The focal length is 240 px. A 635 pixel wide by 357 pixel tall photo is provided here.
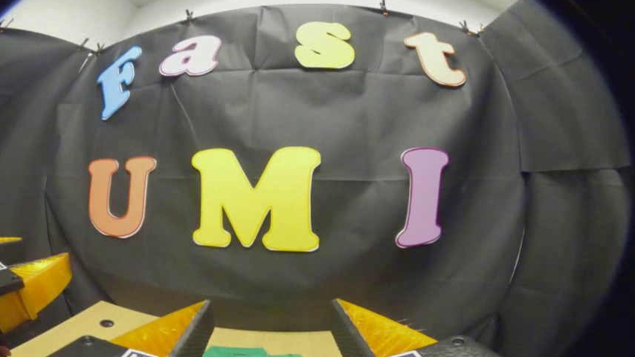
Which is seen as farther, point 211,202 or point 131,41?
point 131,41

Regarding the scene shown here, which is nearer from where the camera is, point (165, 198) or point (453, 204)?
point (165, 198)

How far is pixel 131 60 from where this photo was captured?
65.6cm

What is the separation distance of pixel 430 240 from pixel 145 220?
2.775ft

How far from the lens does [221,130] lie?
2.086 ft

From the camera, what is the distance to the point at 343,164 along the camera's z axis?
25.34 inches

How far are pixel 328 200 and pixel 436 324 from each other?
2.115 feet

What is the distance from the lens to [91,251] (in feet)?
1.65

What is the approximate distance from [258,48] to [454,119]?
2.355 feet

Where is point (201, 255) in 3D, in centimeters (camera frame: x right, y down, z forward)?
(-31.7, 24.2, 56.9)

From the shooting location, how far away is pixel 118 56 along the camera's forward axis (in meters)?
0.65

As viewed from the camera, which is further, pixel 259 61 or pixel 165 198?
pixel 259 61

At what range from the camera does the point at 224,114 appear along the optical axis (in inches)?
25.45

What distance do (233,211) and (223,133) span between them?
257 mm

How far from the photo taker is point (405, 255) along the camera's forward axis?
2.063 ft

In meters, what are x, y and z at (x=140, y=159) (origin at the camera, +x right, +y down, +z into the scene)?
(-0.534, -0.082, 0.584)

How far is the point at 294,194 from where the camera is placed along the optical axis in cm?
61.4

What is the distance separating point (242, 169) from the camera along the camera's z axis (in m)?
0.62

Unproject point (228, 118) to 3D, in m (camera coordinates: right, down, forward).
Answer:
(-0.252, -0.206, 0.646)

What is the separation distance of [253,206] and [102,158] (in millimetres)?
590

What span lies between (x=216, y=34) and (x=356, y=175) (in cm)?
80.5
